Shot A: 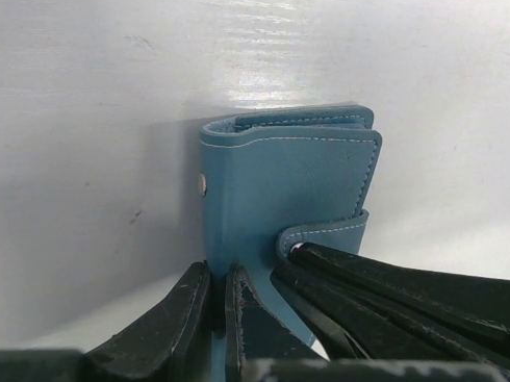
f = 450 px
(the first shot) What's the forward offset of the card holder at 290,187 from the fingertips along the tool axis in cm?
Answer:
The card holder at 290,187: 2.2 centimetres.
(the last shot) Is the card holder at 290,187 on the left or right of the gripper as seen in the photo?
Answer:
Looks like right.
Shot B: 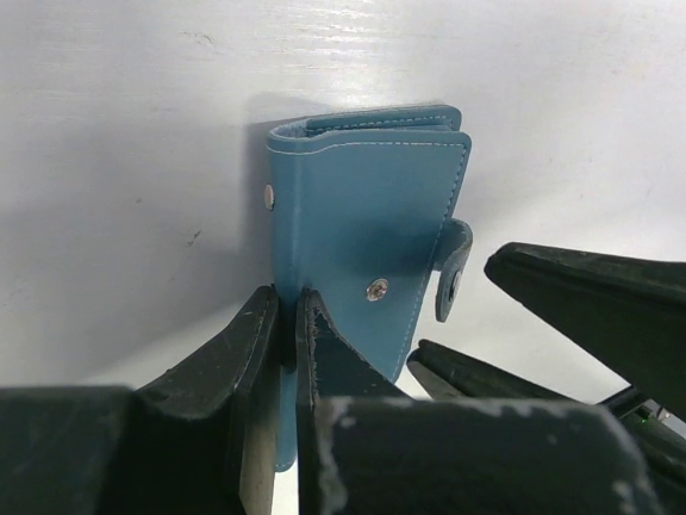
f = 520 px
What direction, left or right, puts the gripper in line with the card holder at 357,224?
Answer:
For the card holder at 357,224, it's right.
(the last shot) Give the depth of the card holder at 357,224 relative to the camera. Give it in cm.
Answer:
Around 15.1 centimetres.
